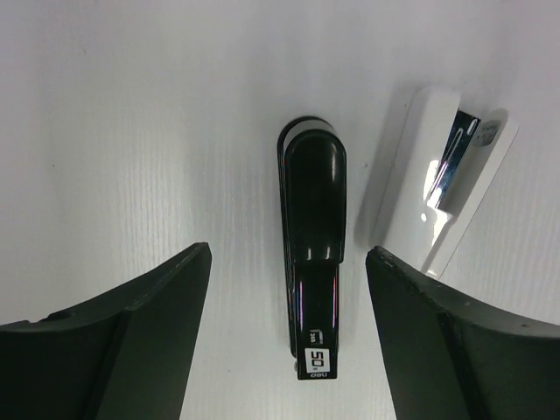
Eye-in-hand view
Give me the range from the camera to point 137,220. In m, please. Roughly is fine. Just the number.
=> 0.21
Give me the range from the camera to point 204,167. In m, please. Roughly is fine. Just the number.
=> 0.21
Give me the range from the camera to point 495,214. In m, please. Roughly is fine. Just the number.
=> 0.21
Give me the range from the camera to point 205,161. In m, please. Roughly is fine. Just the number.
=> 0.21
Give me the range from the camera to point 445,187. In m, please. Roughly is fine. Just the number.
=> 0.18
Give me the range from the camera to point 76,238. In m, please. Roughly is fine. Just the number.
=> 0.22
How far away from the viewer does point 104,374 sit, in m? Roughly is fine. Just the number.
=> 0.07
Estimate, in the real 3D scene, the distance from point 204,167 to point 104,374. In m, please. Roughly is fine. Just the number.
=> 0.15
